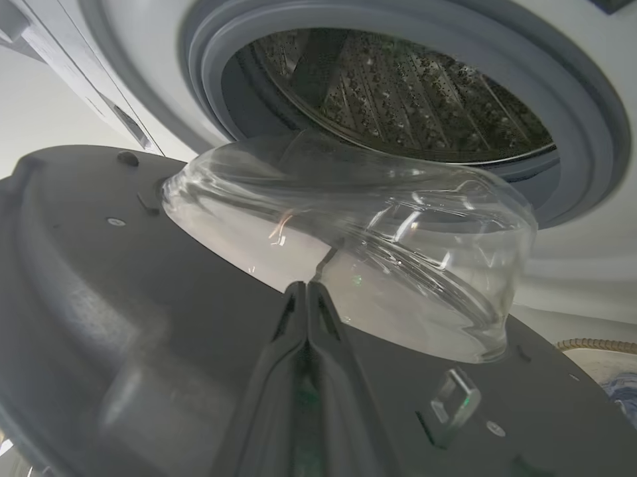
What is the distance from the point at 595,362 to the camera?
1.275 feet

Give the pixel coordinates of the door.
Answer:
[72,298]

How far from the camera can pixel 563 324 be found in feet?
1.75

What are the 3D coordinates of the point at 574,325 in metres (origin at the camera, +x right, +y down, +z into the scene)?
(0.389, 0.133, 0.516)

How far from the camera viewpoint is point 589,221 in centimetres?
22.3

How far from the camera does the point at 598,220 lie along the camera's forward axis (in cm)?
21.6

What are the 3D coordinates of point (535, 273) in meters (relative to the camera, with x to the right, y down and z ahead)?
(0.238, 0.038, 0.372)

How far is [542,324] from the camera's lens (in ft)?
1.86

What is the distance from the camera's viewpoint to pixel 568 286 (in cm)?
37.2

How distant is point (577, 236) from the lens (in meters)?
0.26

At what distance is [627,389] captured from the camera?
0.38 metres
